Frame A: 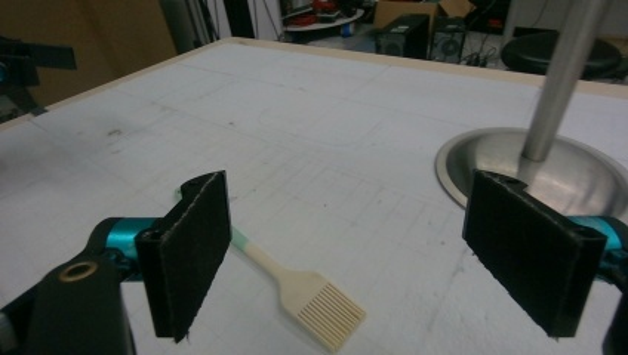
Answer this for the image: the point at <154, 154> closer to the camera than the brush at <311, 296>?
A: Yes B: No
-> B
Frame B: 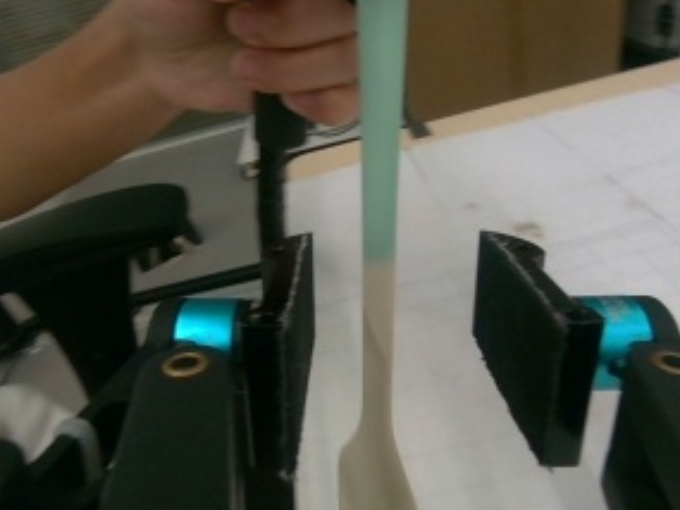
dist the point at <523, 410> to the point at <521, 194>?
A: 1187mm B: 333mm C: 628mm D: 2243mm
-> B
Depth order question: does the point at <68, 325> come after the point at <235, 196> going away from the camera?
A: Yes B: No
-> B
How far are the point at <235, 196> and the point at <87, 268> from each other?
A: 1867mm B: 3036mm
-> A
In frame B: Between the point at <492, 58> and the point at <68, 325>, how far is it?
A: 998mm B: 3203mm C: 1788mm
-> C
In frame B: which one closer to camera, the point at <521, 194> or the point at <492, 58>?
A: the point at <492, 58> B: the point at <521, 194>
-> B
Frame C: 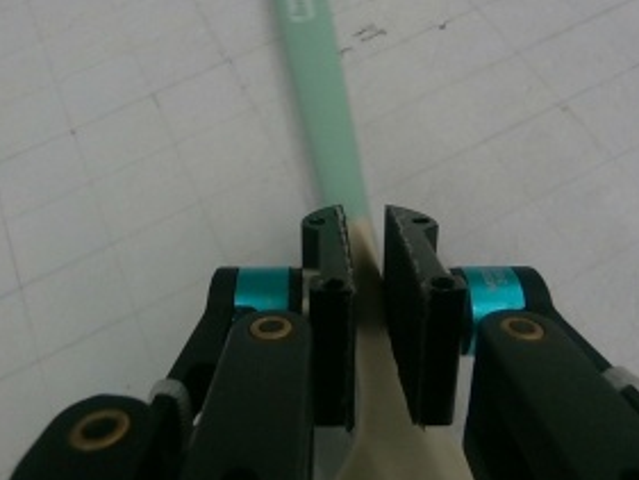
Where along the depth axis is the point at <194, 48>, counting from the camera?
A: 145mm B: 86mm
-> A
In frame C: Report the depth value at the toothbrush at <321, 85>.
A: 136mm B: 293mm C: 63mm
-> A
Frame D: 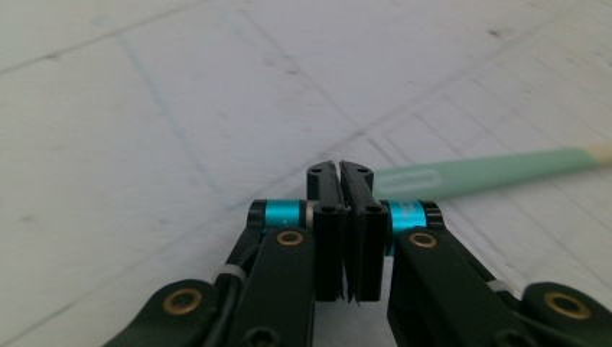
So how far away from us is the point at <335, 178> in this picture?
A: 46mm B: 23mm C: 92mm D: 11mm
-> C
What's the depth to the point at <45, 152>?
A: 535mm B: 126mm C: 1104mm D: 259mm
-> B
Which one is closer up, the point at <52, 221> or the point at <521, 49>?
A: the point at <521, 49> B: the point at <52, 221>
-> B
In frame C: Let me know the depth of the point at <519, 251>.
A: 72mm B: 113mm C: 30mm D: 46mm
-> B
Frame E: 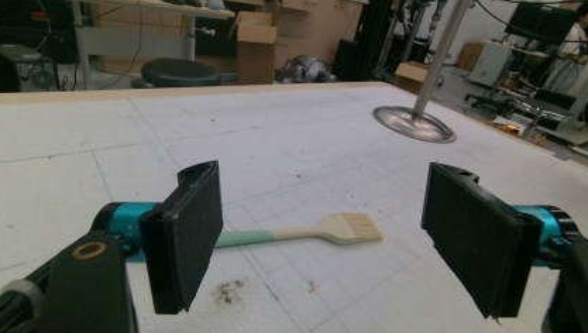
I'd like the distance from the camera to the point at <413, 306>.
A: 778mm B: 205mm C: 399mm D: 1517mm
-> B
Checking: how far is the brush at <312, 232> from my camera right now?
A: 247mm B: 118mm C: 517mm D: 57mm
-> A
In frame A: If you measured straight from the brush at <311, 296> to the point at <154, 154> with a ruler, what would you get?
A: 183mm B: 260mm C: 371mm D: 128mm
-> B
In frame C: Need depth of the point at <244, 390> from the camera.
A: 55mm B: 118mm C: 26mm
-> A
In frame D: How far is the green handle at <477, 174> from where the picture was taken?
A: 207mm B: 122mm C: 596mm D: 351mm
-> B
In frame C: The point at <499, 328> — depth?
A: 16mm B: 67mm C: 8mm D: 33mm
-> B
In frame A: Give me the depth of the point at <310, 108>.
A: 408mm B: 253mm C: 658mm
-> A
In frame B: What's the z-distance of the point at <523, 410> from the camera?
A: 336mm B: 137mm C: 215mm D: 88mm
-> D
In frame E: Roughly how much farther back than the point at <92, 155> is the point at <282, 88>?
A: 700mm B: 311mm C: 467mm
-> B
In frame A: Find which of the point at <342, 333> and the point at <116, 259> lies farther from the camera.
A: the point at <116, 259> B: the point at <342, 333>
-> B
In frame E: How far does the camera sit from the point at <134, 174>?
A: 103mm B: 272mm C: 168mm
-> B
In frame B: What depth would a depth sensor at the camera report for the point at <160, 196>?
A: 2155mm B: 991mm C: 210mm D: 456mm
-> D
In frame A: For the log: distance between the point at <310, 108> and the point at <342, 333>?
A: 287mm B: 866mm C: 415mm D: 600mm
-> A
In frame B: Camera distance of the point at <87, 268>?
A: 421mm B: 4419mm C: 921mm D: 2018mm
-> A
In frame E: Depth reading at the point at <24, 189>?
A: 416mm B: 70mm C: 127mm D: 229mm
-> D
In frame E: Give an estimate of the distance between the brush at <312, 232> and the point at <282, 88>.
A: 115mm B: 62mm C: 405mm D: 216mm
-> C
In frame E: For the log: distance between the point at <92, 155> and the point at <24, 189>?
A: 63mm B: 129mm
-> A
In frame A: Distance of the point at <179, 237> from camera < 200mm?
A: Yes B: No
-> A
